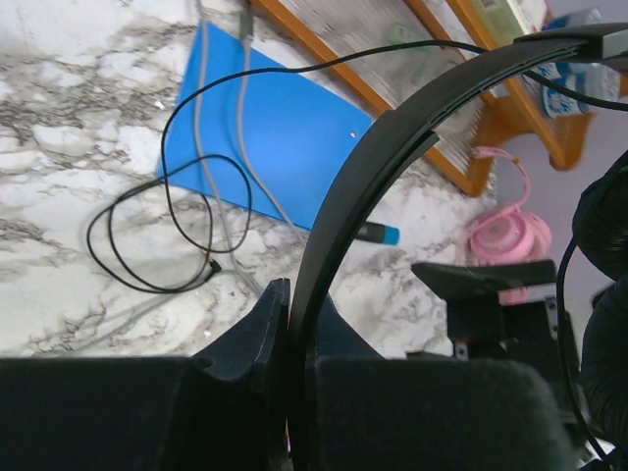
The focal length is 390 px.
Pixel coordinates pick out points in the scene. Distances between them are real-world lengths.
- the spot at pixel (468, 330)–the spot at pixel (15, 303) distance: 37.4 cm.
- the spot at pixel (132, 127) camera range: 33.1 cm.
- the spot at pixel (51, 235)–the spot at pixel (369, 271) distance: 37.3 cm.
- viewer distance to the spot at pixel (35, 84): 28.6 cm.
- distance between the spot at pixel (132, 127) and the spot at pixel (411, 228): 41.2 cm.
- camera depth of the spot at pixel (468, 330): 35.1 cm.
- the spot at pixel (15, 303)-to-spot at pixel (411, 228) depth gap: 30.8 cm.
